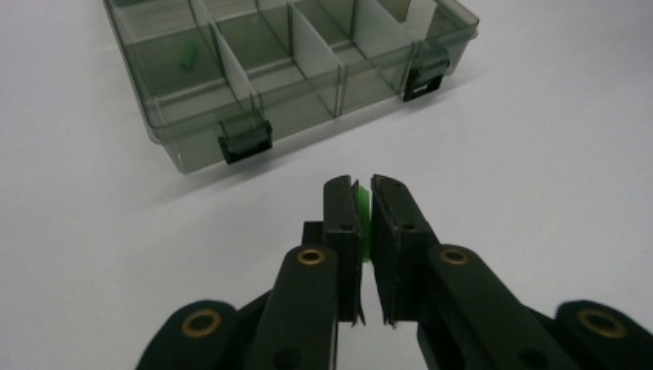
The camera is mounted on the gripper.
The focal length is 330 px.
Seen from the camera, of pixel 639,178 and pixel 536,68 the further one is pixel 536,68.
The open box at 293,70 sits 0.23 m from the camera.
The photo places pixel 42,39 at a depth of 0.23 m.
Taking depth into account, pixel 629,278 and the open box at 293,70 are 0.22 m apart.
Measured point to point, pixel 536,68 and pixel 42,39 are 0.35 m apart.
